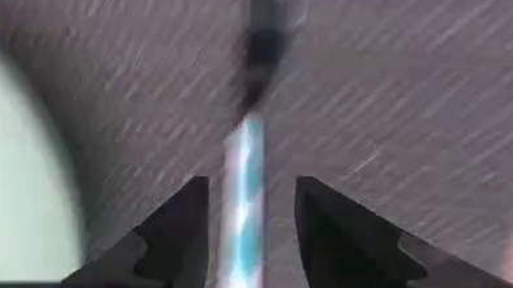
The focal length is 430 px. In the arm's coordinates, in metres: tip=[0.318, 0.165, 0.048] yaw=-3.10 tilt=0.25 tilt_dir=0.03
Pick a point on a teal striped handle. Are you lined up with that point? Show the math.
Teal striped handle: pixel (246, 241)
Where the gripper would land: (273, 118)
Offset right in the image ≈ -0.008 m
Offset up in the image ≈ -0.055 m
Image right, in the arm's axes = (cos(yaw), sin(yaw)) = (cos(-3.10), sin(-3.10)) = (-0.999, -0.042)
Image up, in the arm's axes = (-sin(yaw), cos(yaw)) = (0.042, -0.999)
Move = offset right · image right + offset up · image up = -0.008 · (-0.999, -0.042) + (-0.055) · (0.042, -0.999) = (0.006, 0.055) m
Goal = tip + move = (0.318, 0.165) + (0.006, 0.055) = (0.324, 0.220) m
Distance to move = √(0.006² + 0.055²) = 0.055 m
Lined up (within 0.02 m)? 0.055 ≥ 0.02, so no
